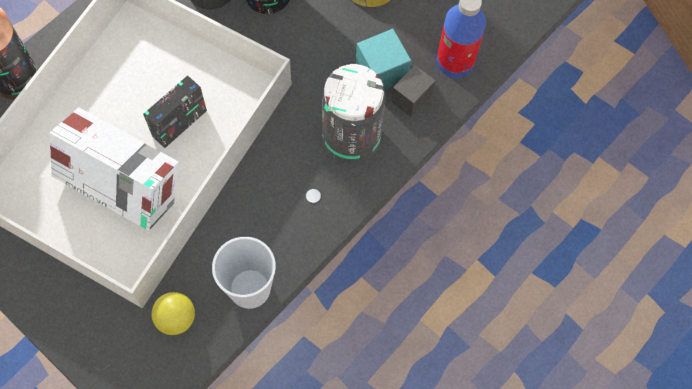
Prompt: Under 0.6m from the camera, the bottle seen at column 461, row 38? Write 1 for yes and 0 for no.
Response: 0

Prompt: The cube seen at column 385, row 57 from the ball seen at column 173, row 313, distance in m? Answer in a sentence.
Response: A straight line from the cube seen at column 385, row 57 to the ball seen at column 173, row 313 would be 0.48m long.

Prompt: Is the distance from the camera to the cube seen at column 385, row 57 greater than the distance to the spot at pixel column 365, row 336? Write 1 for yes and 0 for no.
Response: 0

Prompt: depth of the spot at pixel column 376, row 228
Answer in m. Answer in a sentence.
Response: From where the picture was taken, the spot at pixel column 376, row 228 is about 1.98m away.

